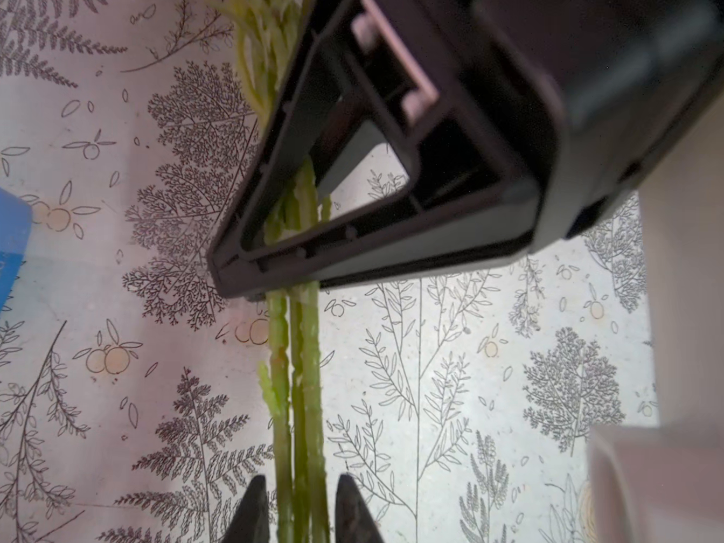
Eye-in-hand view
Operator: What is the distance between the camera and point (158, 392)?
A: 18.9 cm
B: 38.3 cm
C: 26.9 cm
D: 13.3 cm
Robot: D
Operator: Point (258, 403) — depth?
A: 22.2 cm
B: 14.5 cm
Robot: B
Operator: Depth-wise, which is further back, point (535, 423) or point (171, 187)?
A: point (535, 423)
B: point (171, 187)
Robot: A
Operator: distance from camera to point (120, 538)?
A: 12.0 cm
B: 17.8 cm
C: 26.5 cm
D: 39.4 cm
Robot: A
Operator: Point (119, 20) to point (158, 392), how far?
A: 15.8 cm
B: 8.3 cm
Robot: A
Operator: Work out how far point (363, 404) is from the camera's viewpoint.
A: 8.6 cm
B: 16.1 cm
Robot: B
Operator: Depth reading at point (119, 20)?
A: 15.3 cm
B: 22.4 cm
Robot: A
